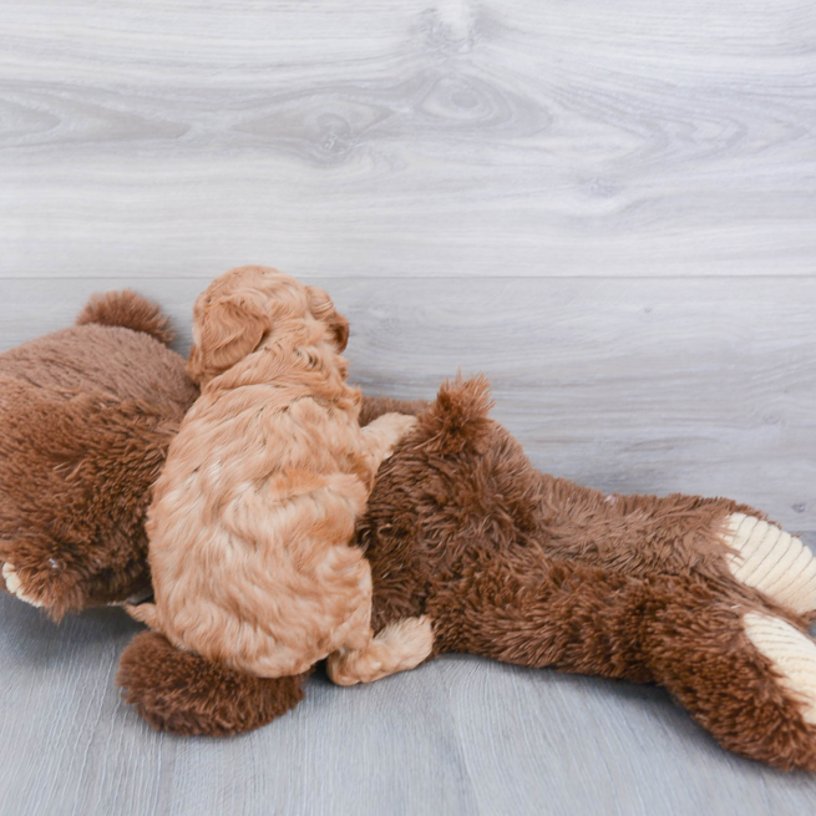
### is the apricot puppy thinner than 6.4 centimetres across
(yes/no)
No

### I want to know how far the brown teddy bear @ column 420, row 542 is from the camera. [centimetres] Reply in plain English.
Its depth is about 73.9 centimetres.

